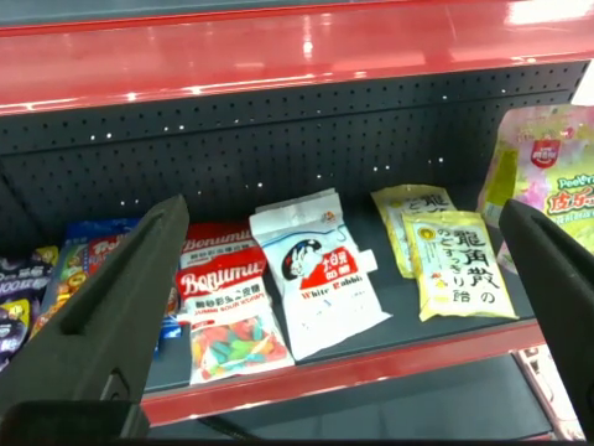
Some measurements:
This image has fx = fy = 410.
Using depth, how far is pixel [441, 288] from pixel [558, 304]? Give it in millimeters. 481 mm
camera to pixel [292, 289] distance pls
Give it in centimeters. 54.7 cm
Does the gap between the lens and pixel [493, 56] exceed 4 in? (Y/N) Y
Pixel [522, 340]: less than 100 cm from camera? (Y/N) Y
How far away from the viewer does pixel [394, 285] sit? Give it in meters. 0.585 m
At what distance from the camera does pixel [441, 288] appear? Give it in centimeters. 55.4 cm
